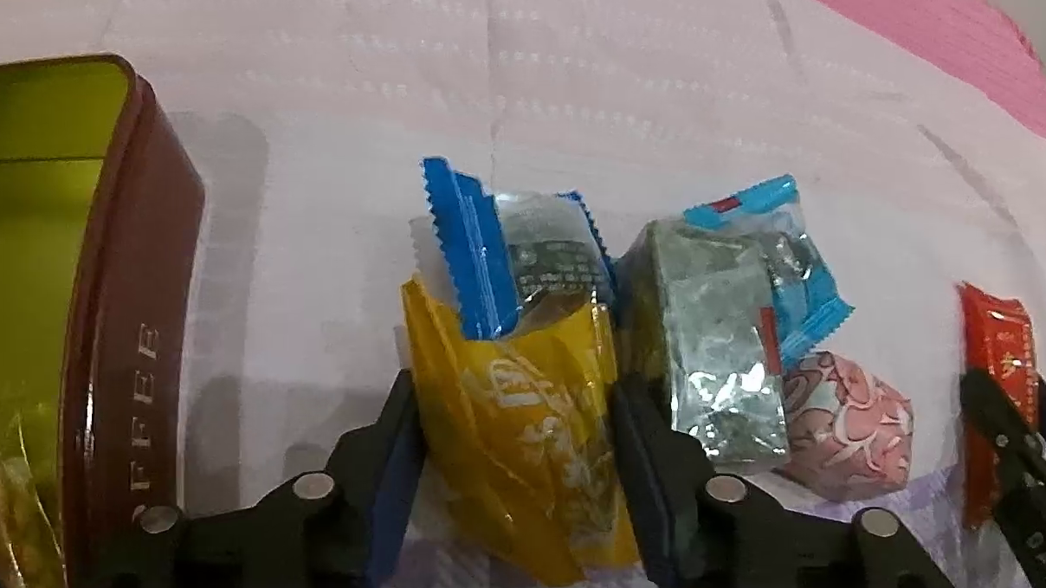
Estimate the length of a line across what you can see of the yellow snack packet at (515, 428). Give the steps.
Physical size ≈ 3.6 cm
Edge pixels: (426, 438), (607, 418)
Size in the image = √((607 - 426)² + (438 - 418)²) = 182 px
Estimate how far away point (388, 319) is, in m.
0.129
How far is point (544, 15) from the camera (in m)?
0.183
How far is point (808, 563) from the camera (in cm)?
6.0
